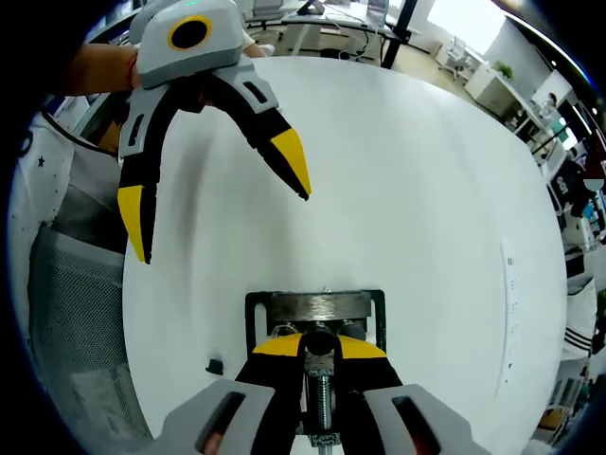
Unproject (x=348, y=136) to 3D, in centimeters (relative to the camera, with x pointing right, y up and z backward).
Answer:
(5.1, 14.5, -25.3)

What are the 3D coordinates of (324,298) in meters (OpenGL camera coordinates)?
(0.008, -0.042, -0.139)

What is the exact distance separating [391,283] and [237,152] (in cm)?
24.5

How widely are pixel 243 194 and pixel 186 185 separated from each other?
8.5 centimetres

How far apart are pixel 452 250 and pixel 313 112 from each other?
279mm

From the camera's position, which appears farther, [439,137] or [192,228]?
[439,137]

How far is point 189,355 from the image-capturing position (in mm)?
158

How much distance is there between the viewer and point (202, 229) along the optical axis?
0.198m

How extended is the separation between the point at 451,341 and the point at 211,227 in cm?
31.8

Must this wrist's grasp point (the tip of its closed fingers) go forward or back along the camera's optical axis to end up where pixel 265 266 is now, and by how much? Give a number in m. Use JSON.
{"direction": "forward", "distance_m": 0.068}

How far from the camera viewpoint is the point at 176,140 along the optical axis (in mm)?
232

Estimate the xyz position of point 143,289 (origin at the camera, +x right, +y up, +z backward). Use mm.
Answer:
(-203, -60, -171)

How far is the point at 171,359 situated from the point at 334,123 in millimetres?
373

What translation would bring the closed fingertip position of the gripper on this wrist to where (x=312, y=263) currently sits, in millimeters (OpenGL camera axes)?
(-4, 38, -73)

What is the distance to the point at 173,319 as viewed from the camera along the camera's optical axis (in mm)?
167

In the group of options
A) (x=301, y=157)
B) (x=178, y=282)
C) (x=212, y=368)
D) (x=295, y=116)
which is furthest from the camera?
(x=295, y=116)

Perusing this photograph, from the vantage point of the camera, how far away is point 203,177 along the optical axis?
21.6 cm

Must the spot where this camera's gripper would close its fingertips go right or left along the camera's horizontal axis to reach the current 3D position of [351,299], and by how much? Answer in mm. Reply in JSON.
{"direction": "right", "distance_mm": 25}

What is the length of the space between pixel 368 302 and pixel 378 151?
0.680 ft

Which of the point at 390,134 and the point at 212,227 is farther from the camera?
the point at 390,134

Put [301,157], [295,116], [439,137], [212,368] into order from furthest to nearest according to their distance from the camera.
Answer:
[439,137] > [295,116] > [212,368] > [301,157]

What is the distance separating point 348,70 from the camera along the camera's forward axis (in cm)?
32.1

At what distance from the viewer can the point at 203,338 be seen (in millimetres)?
166

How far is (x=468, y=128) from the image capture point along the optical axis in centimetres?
31.7

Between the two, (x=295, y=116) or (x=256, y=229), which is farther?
(x=295, y=116)

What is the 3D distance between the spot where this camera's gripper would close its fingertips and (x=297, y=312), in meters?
0.020

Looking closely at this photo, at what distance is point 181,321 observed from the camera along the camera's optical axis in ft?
0.551
